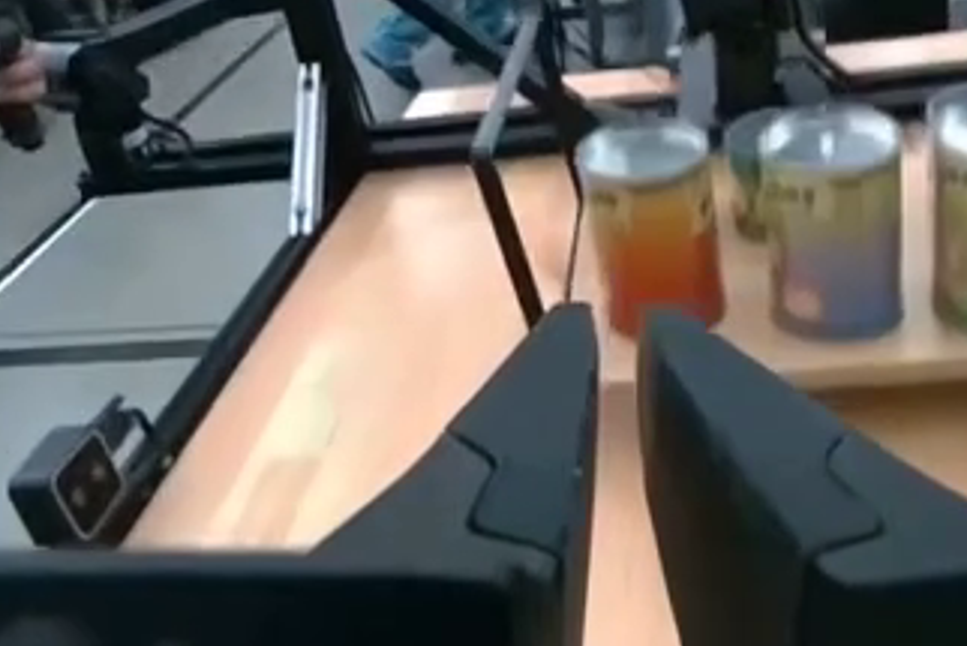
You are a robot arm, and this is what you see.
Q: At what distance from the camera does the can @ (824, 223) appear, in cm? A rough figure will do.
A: Looks like 46 cm.
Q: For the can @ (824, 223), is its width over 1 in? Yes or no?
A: yes
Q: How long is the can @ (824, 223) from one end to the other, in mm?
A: Somewhere around 115 mm.
